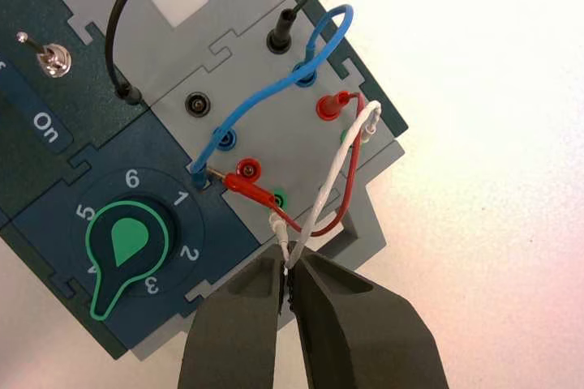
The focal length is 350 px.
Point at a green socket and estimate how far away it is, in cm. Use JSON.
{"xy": [280, 197], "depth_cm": 19.9}
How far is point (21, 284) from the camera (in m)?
0.28
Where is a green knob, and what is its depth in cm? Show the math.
Position in the image: (122, 252)
Edge pixels: (91, 261), (166, 256)
Span in pixels = sqrt((166 - 91)**2 + (261 - 256)**2) = 75 px
Actual span ~ 3.8 cm
Depth = focal length * actual span / span in pixels = 350 * 3.8 / 75 = 17.7 cm
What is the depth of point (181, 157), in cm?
19.4
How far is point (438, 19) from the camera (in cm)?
28.0
